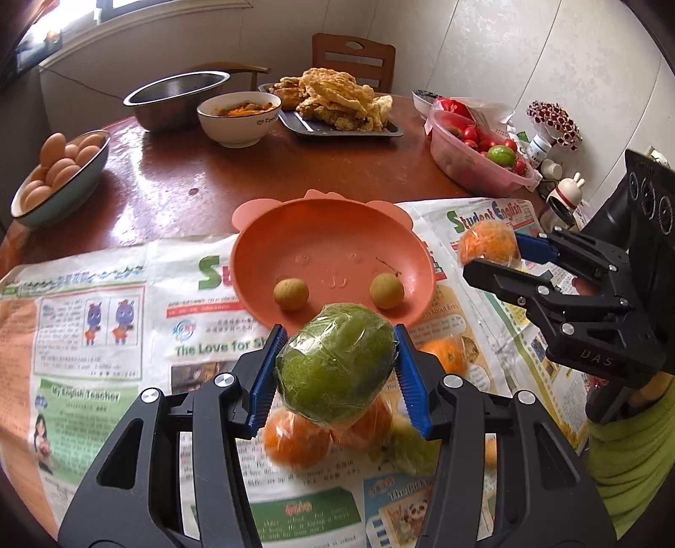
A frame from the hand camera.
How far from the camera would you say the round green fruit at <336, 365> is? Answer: 87 mm.
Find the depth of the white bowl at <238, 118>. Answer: 249 mm.
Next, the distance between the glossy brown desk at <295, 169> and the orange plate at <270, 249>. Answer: 140 mm.
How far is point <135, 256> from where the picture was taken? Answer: 178 mm.
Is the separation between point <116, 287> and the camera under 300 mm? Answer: Yes.
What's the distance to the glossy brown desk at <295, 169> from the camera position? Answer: 296 mm.
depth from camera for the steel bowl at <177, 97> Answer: 250 mm.
